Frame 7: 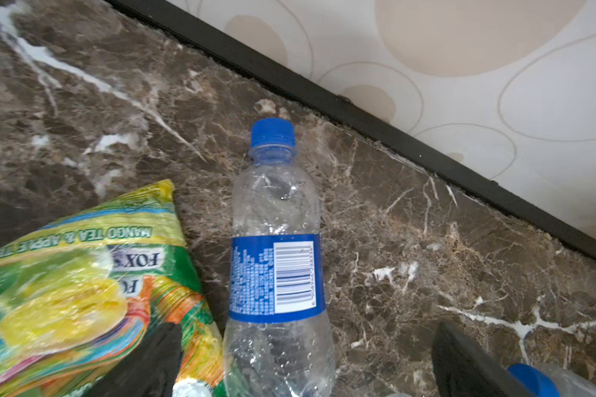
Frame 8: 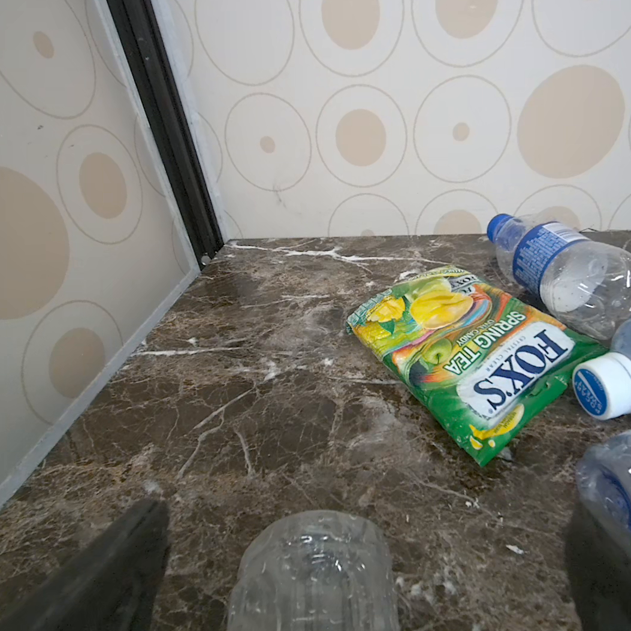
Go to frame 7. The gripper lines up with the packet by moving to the left.
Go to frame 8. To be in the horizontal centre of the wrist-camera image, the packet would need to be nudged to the left.
